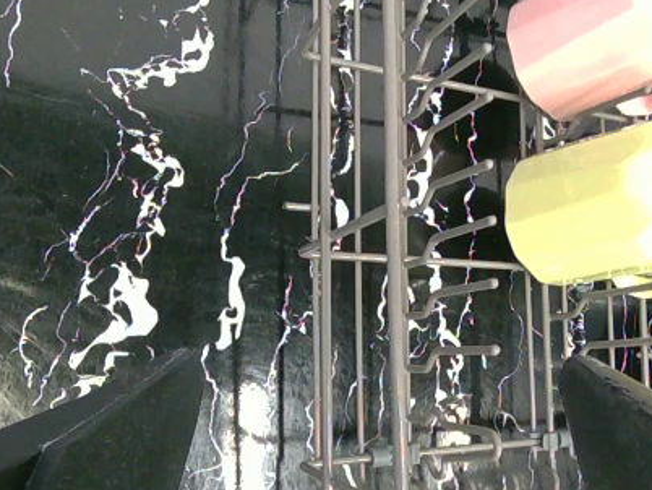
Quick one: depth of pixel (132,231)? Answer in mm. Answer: 350
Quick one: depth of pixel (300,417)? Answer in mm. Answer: 363
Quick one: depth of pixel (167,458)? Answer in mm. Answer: 128
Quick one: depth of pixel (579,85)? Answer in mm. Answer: 360
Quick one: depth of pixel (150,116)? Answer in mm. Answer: 363
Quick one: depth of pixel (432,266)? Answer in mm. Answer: 408
